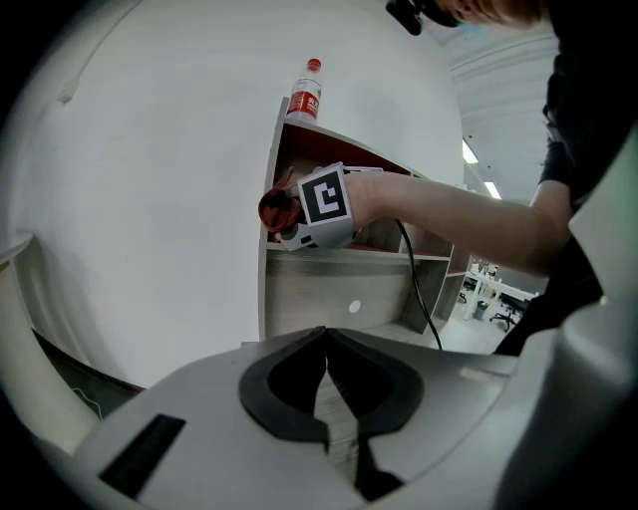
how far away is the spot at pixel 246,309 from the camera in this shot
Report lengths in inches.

15 inches

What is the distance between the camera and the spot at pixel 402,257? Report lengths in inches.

14 inches

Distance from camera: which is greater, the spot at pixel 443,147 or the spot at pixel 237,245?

The spot at pixel 443,147

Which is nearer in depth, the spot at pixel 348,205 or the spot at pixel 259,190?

The spot at pixel 348,205

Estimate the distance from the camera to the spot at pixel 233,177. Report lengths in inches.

12 inches

